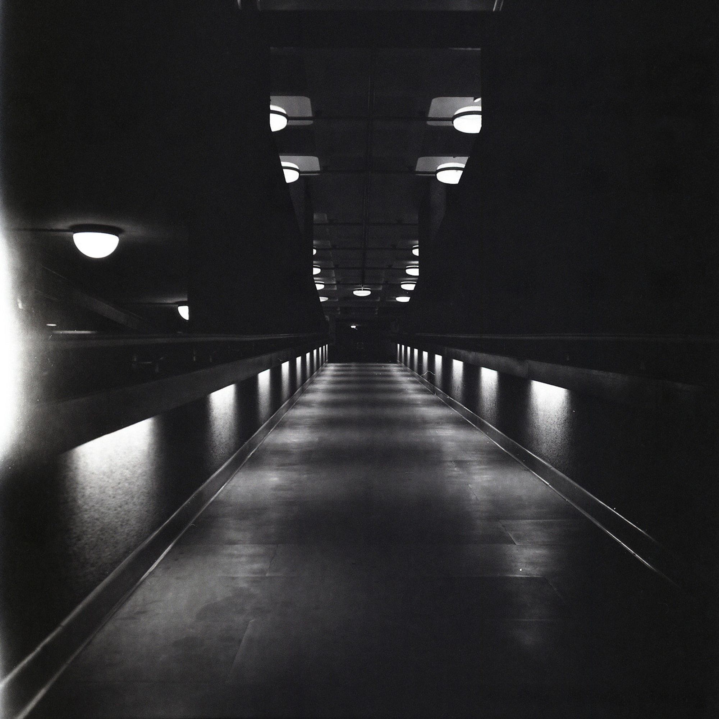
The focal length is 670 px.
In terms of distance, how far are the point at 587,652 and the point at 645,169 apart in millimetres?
2958

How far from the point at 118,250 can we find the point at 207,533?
10319 mm

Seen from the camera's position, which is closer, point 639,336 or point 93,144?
point 639,336

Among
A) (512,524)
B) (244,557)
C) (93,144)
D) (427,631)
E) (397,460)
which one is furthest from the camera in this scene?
(93,144)

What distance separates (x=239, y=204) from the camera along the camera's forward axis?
30.0ft

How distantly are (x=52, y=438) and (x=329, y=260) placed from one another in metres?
24.2

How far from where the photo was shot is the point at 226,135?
7.55 metres

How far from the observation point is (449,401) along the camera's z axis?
11367 mm

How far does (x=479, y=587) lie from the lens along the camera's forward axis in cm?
289

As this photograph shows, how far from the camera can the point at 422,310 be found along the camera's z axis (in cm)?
2216

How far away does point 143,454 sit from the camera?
427cm

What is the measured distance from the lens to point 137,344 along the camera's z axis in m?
3.38

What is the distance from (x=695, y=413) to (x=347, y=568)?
1.70 meters

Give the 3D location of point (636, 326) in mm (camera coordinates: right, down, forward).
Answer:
(1946, -231, 4703)

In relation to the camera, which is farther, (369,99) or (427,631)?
(369,99)

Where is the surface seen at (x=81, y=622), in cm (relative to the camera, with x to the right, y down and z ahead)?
(-100, 95, 241)

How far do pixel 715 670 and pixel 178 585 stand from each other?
212 centimetres

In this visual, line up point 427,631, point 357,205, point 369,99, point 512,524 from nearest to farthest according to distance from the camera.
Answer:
point 427,631
point 512,524
point 369,99
point 357,205

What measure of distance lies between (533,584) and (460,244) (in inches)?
414

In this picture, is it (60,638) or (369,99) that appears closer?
(60,638)

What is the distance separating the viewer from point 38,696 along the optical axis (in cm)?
202

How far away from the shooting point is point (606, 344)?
13.1 ft

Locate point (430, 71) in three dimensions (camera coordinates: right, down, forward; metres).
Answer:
(1.00, -4.06, 9.45)
